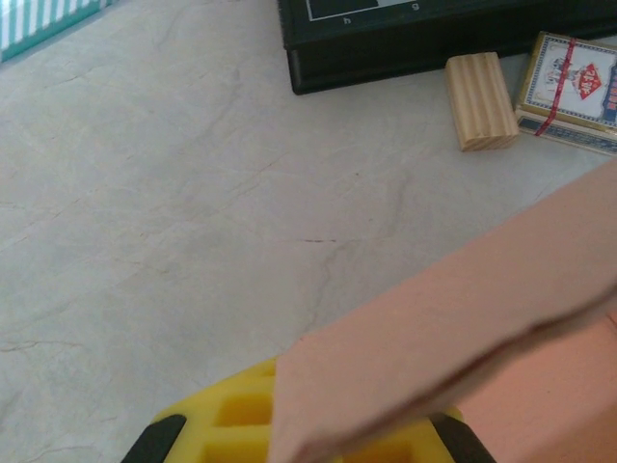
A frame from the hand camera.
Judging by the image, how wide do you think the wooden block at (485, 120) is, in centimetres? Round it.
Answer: 3 cm.
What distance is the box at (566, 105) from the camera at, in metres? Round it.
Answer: 0.21 m.
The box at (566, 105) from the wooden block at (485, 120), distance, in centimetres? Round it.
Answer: 4 cm.
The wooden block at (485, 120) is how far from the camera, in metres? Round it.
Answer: 0.22 m.
